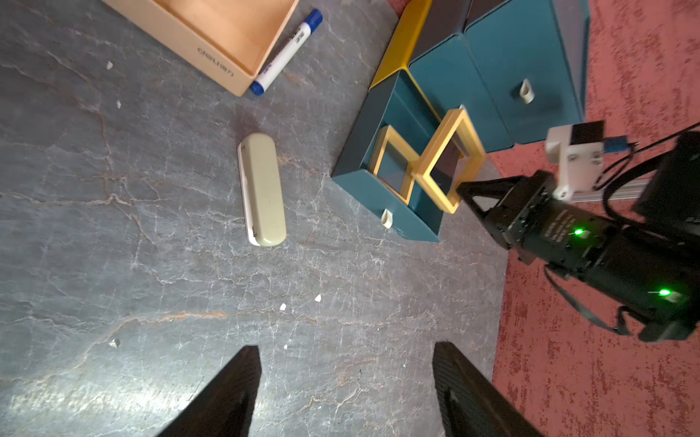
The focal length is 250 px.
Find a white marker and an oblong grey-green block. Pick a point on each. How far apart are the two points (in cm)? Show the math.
White marker: at (288, 53), depth ≈ 28.9 cm
Oblong grey-green block: at (263, 190), depth ≈ 23.7 cm
Gap in the image plane ≈ 15.6 cm
Depth gap = 28.9 − 23.7 = 5.2 cm
Distance = √(gap in the image plane² + depth gap²) = √(15.6² + 5.2²) = 16.4 cm
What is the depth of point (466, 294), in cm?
56.6
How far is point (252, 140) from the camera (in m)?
0.235
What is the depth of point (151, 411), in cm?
20.9
